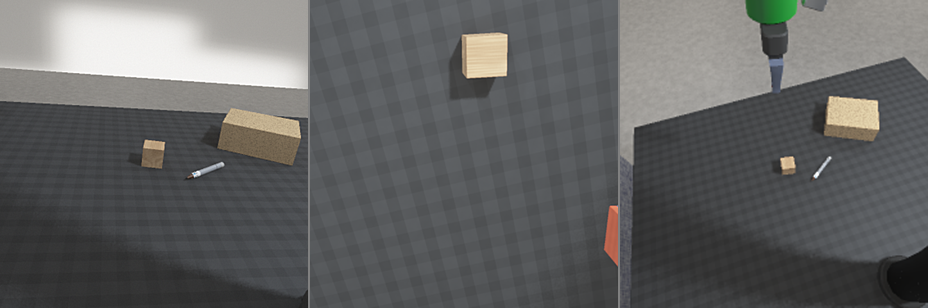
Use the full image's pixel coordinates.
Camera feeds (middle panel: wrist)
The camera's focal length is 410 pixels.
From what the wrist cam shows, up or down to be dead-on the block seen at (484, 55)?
Go up.
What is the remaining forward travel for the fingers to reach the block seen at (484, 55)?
236 mm in the pointing direction.
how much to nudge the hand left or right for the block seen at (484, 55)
For the block seen at (484, 55): 43 mm to the right.
